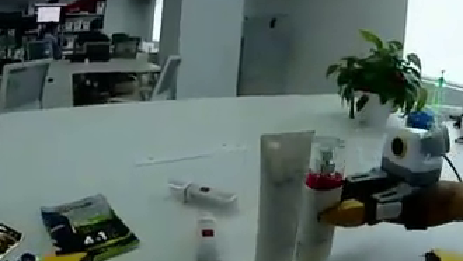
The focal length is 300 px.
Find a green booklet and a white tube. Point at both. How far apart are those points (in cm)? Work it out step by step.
Green booklet: pixel (84, 226), depth ~ 35.9 cm
White tube: pixel (285, 153), depth ~ 26.9 cm
Difference in the image plane ~ 30.5 cm
Depth difference = 35.9 - 26.9 = 9.0 cm
Straight-line distance = sqrt(difference in the image plane**2 + depth difference**2) = sqrt(30.5**2 + 9.0**2) = 31.8 cm
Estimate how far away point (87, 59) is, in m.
2.79
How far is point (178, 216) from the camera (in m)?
0.43
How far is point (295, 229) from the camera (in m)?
0.30
